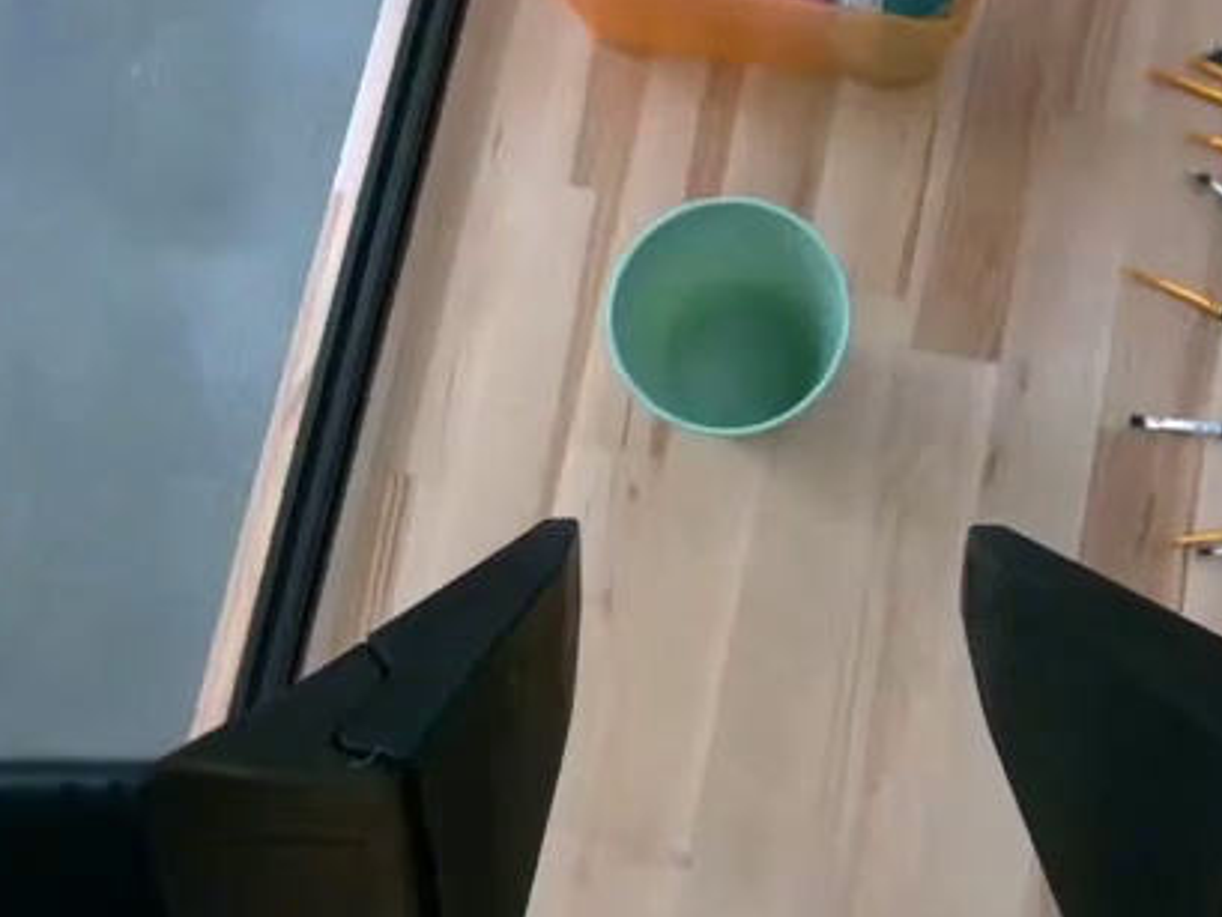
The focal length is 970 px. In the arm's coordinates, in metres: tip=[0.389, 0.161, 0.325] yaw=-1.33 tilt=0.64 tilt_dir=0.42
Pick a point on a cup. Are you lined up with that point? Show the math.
Cup: pixel (733, 318)
Where the gripper would land if it went straight down: (814, 667)
Offset right in the image ≈ -0.029 m
Offset up in the image ≈ 0.144 m
Image right, in the arm's axes = (cos(yaw), sin(yaw)) = (cos(-1.33), sin(-1.33)) = (0.238, -0.971)
Image up, in the arm's axes = (-sin(yaw), cos(yaw)) = (0.971, 0.238)
Move = offset right · image right + offset up · image up = -0.029 · (0.238, -0.971) + 0.144 · (0.971, 0.238) = (0.133, 0.062) m
Goal = tip + move = (0.389, 0.161) + (0.133, 0.062) = (0.522, 0.223) m
Length of the move = √(0.133² + 0.062²) = 0.147 m
Lined up (within 0.02 m)? 0.147 ≥ 0.02, so no
